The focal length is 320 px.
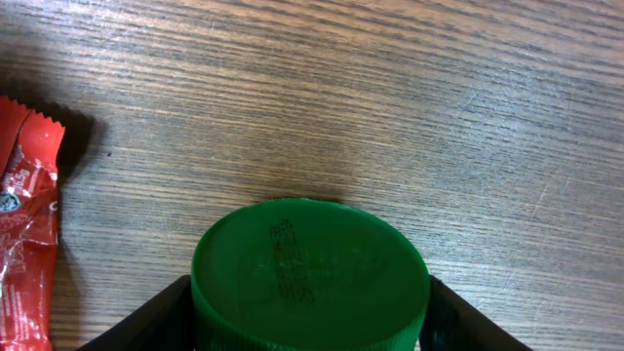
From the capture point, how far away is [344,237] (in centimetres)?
10.0

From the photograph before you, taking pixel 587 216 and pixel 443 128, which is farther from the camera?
pixel 587 216

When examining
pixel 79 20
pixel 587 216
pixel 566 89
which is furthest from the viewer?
pixel 587 216

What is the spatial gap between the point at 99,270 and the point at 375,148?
4.73 inches

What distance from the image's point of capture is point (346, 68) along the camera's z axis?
104 millimetres

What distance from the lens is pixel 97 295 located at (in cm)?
13.2

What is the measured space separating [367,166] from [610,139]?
98 mm

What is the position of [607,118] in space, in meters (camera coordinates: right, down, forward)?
(0.114, -0.021, 0.119)

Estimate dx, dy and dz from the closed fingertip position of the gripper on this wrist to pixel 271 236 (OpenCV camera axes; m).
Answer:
(-0.011, -0.016, 0.003)

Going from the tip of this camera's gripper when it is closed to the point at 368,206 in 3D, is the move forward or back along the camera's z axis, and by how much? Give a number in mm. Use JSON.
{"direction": "forward", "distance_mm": 31}

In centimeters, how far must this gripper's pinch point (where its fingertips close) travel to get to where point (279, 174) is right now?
4.3

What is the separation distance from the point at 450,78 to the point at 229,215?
8.9 centimetres

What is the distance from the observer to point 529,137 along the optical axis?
120mm

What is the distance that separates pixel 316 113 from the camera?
0.358 ft

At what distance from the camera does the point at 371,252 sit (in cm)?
9.5

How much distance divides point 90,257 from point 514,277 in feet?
0.611

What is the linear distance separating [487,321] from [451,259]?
3.11 inches

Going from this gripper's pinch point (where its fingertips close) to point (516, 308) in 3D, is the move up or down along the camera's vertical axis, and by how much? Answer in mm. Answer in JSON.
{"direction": "down", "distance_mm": 32}

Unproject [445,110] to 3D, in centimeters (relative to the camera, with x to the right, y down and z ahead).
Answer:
(4.9, -2.3, 11.3)

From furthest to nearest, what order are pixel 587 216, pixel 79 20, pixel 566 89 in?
pixel 587 216 → pixel 566 89 → pixel 79 20

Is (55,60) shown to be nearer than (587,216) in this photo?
Yes

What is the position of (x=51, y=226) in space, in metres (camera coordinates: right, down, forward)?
(-0.094, 0.019, 0.114)

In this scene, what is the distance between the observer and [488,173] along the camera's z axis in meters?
0.124

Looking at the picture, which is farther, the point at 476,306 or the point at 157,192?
the point at 476,306

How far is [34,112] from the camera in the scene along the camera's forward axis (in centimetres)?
9.2

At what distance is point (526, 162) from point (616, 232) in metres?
0.065

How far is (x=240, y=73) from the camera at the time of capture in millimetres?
102
